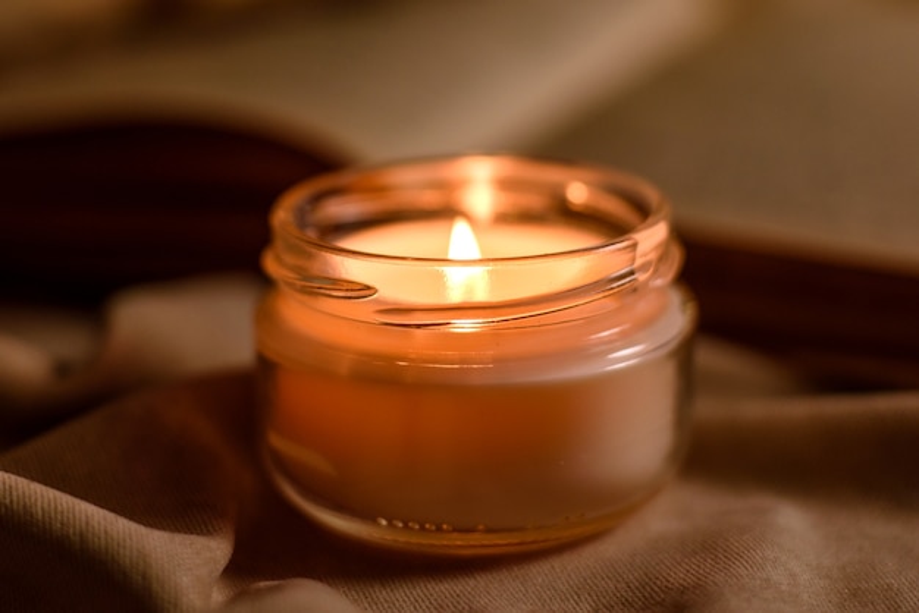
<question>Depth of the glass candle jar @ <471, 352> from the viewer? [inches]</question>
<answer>10.1 in</answer>
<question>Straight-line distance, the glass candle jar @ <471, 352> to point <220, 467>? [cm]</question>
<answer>5.4 cm</answer>
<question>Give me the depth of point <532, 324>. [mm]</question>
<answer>258 mm</answer>
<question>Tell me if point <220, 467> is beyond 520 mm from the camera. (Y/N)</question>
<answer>N</answer>
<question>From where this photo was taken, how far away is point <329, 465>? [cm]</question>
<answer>26.6 cm</answer>
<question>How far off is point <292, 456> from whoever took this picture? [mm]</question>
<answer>274 mm</answer>
